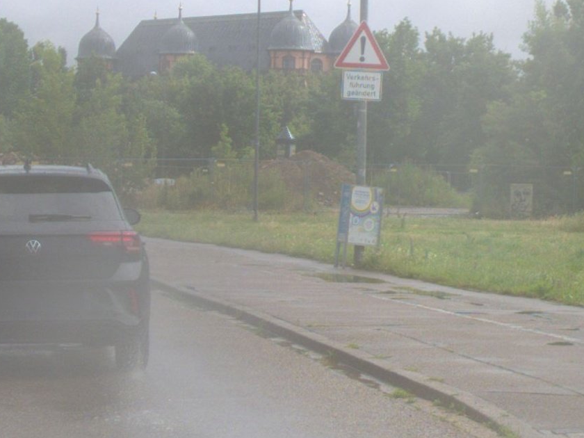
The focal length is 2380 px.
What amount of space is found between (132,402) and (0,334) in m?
1.04

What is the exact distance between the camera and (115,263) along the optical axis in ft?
54.7

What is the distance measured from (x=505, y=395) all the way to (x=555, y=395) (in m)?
0.32

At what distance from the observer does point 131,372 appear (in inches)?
676

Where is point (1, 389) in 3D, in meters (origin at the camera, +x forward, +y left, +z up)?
(16.41, 2.01, -1.17)

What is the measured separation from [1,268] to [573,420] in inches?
183

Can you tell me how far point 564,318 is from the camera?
22788 mm

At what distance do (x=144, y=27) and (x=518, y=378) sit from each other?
67.7 feet

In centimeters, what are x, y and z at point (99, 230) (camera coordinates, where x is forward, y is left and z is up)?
(1668, 135, -8)

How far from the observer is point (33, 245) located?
16.6 meters

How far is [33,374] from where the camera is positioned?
16637 mm

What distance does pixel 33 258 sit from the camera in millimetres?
16535

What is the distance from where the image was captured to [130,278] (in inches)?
657

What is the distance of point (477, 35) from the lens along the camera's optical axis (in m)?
35.7

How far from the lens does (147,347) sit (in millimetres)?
16696

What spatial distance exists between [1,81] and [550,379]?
4.28 metres

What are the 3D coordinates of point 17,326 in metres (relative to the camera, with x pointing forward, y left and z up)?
(16.43, 1.90, -0.74)
